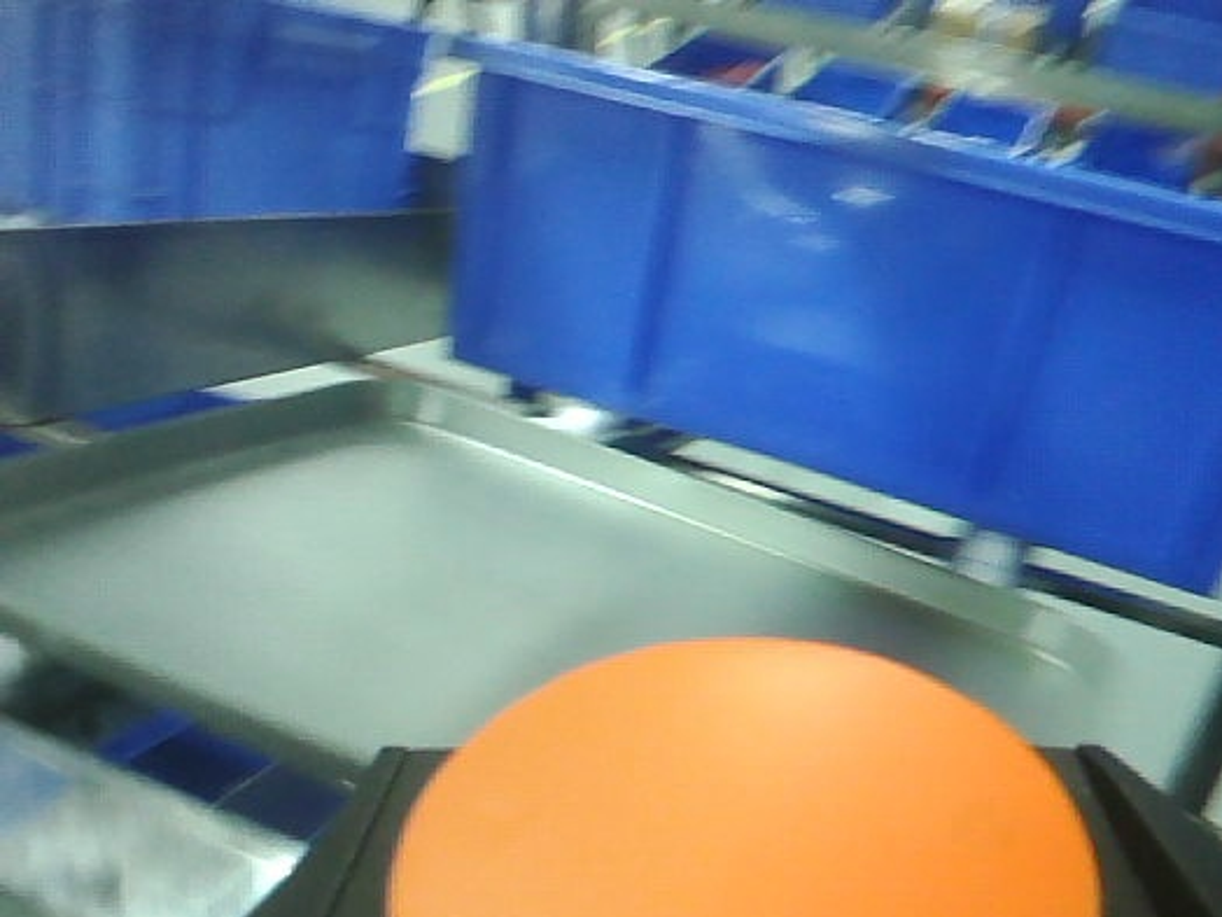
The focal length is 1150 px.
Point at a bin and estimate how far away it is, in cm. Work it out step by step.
Pixel: (933, 327)
Edge pixels: (865, 485), (943, 147)
Apparent size = √((943 − 865)² + (485 − 147)²) = 347 px
Physical size ≈ 16.9 cm
Distance = focal length × physical size ÷ apparent size = 1150 × 16.9 ÷ 347 = 56.0 cm
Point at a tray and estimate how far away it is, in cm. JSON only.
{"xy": [350, 584], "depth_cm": 37.7}
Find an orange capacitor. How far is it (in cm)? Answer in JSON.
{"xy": [747, 887], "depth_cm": 7.3}
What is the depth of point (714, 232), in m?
0.58
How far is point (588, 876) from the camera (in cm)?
7.5
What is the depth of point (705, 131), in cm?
56.3
